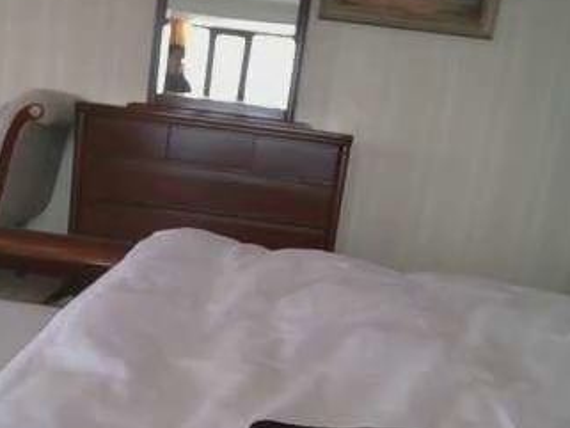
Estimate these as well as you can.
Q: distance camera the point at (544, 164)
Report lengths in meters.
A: 3.53 m
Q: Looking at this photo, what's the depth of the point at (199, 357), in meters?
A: 0.75 m
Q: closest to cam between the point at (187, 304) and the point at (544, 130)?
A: The point at (187, 304)
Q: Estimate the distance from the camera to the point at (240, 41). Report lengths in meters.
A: 3.37 m
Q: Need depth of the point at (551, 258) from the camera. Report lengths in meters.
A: 3.59 m
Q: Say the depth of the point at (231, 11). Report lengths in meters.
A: 3.34 m
